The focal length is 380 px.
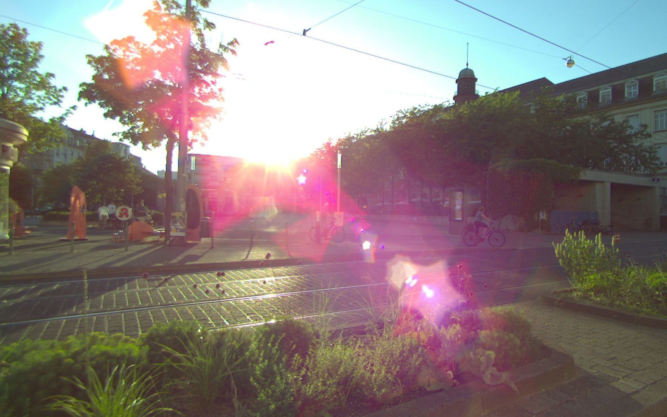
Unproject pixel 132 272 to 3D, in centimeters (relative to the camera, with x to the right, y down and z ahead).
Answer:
(-442, 135, 853)

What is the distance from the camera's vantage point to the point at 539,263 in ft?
34.5

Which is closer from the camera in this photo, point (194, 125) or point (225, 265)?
point (225, 265)

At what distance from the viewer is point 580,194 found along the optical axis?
31.6m

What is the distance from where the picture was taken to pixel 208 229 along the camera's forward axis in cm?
1414

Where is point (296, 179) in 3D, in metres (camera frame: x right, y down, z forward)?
(-7.42, -5.58, 75.99)

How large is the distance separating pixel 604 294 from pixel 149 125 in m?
16.2

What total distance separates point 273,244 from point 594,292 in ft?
36.4

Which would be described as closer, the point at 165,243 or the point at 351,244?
the point at 165,243

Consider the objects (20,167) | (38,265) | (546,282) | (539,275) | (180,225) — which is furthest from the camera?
(20,167)

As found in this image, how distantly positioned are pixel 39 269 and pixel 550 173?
2898 centimetres

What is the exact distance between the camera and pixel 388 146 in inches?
1545

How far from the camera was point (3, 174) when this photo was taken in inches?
545

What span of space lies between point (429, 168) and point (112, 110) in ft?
89.0

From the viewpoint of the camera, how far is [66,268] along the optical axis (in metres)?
8.32

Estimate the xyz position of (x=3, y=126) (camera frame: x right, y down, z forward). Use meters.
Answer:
(-10.59, -2.52, 12.45)

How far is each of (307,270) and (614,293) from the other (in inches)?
235

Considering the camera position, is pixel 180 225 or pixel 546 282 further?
pixel 180 225

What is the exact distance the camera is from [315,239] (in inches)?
640

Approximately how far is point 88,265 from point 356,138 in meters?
45.1

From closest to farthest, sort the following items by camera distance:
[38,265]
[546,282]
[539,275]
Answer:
[546,282], [539,275], [38,265]

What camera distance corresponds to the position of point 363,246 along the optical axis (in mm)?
14762

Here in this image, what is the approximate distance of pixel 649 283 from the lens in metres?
5.40
